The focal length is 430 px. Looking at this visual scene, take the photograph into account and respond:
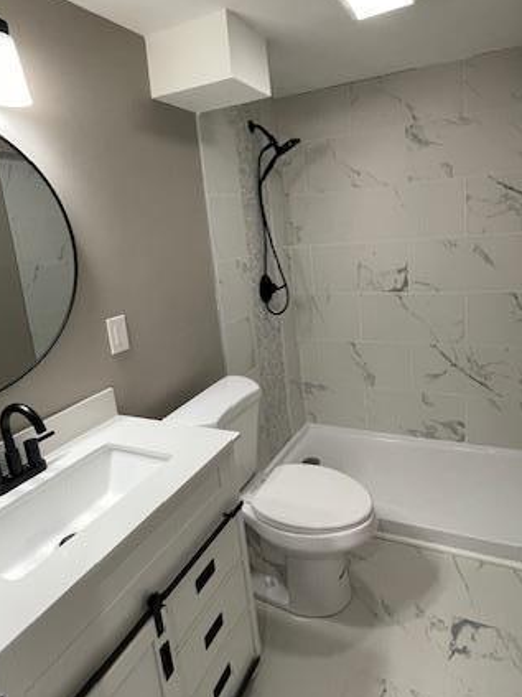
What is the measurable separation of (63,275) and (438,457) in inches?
83.5

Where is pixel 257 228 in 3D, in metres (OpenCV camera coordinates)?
(-0.01, -0.67, 2.28)

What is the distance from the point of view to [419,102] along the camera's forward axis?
6.59 ft

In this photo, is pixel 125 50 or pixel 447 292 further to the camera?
pixel 447 292

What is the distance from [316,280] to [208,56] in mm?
1377

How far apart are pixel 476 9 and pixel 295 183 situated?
3.96 feet

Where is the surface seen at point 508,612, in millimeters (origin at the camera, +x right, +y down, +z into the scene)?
(936, 977, 1631)

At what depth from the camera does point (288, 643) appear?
165 centimetres

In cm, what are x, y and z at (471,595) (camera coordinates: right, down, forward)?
(84, 96, 172)

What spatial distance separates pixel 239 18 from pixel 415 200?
1.23 m

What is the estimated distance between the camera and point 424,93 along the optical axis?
1985mm

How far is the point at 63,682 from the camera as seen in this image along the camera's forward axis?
2.87 feet

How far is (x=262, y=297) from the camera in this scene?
7.68 ft

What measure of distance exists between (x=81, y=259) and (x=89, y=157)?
334 mm

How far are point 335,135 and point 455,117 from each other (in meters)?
0.63

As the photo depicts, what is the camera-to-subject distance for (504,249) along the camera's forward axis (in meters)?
2.02

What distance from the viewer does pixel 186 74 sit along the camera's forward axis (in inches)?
57.4

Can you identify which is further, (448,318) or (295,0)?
(448,318)

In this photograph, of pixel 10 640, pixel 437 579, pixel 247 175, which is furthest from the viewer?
pixel 247 175

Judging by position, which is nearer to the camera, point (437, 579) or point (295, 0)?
point (295, 0)

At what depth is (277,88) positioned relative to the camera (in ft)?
7.07

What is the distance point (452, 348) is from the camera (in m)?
2.29

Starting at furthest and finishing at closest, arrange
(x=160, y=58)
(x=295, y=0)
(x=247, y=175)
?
(x=247, y=175)
(x=160, y=58)
(x=295, y=0)
